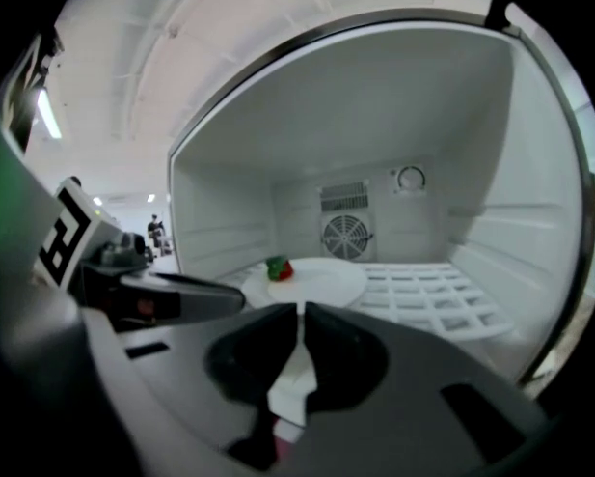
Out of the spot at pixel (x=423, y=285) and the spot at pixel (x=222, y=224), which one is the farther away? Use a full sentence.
Depth comparison of the spot at pixel (x=423, y=285) and the spot at pixel (x=222, y=224): the farther is the spot at pixel (x=222, y=224).
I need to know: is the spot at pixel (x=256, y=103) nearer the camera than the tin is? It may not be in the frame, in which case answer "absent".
absent
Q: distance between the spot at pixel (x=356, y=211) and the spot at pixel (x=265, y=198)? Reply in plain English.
Straight-line distance, the spot at pixel (x=356, y=211) to the spot at pixel (x=265, y=198): 19.7cm.
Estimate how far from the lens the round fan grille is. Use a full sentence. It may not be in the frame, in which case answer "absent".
The round fan grille appears at a camera distance of 25.3cm.
